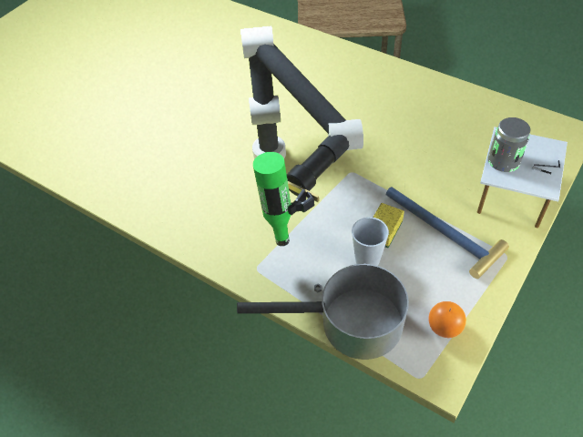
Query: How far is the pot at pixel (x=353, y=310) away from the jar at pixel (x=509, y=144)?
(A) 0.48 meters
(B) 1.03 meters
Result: A
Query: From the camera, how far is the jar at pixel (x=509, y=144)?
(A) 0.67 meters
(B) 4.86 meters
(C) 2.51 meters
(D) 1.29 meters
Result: D
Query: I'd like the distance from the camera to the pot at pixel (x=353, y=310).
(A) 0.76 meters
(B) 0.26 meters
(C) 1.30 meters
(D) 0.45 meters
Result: C
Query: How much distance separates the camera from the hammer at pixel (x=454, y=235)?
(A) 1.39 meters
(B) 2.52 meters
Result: A
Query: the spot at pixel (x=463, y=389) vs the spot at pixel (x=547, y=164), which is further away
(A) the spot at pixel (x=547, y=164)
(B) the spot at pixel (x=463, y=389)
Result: A
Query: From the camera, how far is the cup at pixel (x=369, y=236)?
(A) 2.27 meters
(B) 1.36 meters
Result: B
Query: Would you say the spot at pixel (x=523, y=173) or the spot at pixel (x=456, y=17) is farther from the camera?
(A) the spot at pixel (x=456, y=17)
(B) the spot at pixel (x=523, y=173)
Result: A
